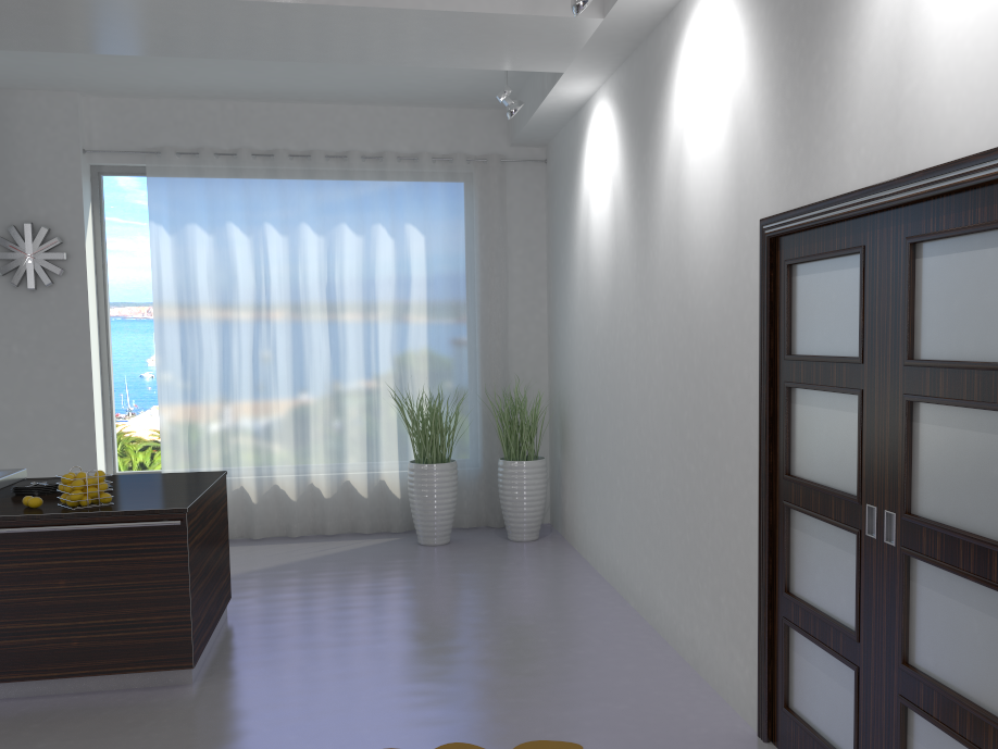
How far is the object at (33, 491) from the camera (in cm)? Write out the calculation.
Endpoints: (13, 491), (58, 491)
Physical size: about 23.1 cm
Apparent size = 58 - 13 = 45 px
Focal length: about 960 px
Distance = focal length * physical size / apparent size = 960 * 23.1 / 45 = 492.8 cm
